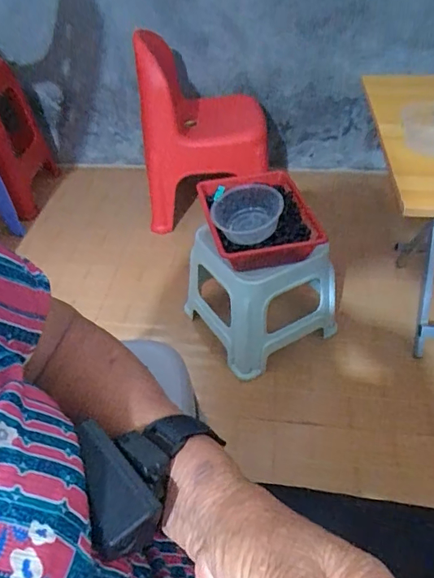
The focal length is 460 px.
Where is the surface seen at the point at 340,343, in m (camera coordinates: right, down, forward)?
(0.302, 0.134, 1.126)

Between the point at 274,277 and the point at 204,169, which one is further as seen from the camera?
the point at 204,169

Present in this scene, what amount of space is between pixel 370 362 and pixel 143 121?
888 millimetres

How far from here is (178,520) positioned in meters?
0.249

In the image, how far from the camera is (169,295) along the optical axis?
1.359 m

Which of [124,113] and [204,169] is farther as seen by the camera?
[124,113]

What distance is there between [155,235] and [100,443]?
1.236 m

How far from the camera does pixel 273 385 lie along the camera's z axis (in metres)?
1.072

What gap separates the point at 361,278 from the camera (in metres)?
1.344

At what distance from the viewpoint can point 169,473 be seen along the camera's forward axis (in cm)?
25.5

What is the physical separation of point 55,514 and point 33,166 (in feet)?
4.967

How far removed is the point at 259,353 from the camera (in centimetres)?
103.8

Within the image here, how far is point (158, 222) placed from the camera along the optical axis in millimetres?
1462

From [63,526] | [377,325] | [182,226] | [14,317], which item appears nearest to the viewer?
[63,526]

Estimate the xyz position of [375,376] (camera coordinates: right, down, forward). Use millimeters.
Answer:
(369, 203, 1068)

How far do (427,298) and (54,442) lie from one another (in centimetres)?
103.9

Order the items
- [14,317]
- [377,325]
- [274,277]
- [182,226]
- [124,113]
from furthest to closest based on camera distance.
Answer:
[124,113] → [182,226] → [377,325] → [274,277] → [14,317]

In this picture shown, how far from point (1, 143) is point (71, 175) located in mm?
255

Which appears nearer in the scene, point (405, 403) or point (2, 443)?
point (2, 443)

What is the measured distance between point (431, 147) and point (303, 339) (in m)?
0.514

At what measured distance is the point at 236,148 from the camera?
1302mm

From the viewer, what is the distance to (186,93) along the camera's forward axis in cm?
149.2

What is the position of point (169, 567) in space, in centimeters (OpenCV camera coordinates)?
(-3.1, 18.3, 30.2)
